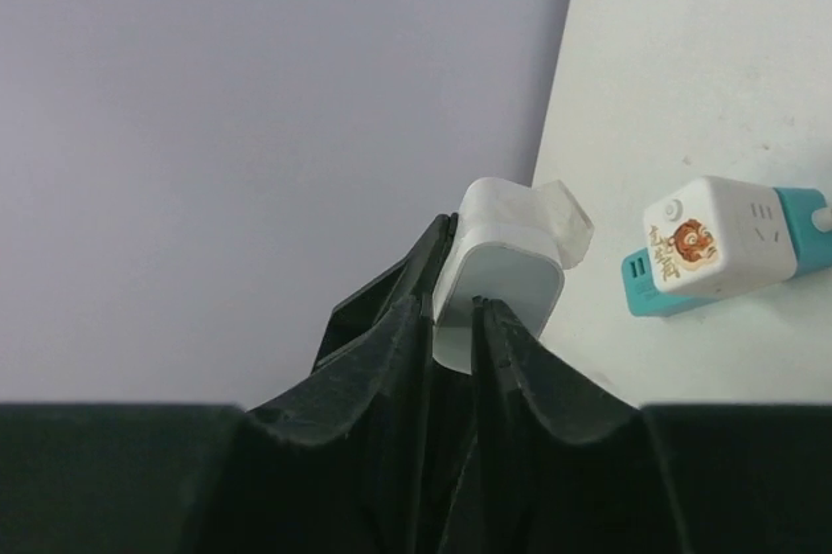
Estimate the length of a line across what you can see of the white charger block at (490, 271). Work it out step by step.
True size: about 3.0 cm
Edges: (448, 258), (560, 293)
Apparent size = sqrt((560 - 448)^2 + (293 - 258)^2) = 117 px
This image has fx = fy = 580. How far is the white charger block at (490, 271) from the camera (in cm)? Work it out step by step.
Distance from the camera = focal length * true size / apparent size = 580 * 3.0 / 117 = 14.9 cm
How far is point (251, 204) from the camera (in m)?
0.588
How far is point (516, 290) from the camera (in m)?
0.145
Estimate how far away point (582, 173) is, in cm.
57.6
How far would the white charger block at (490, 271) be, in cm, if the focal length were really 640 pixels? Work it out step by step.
Distance from the camera = focal length * true size / apparent size = 640 * 3.0 / 117 = 16.4 cm
